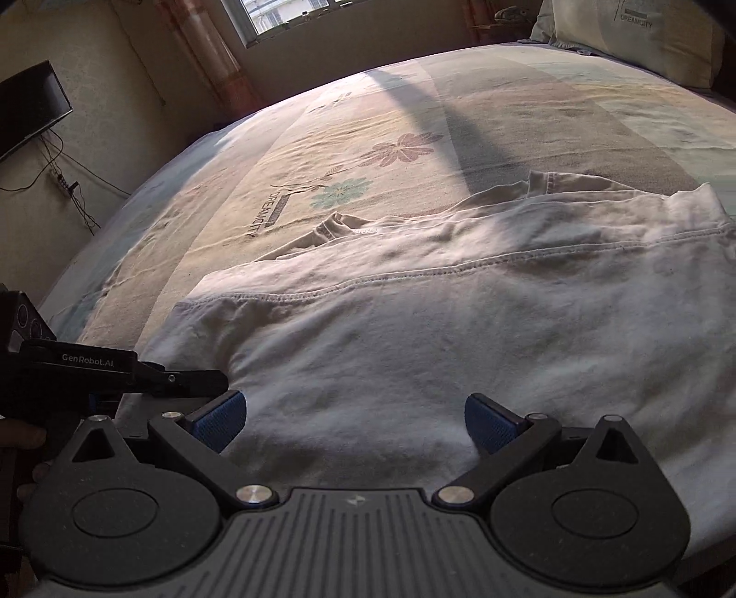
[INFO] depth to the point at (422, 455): 13.3 centimeters
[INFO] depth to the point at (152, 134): 185.8 centimeters
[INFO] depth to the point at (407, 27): 166.2 centimeters
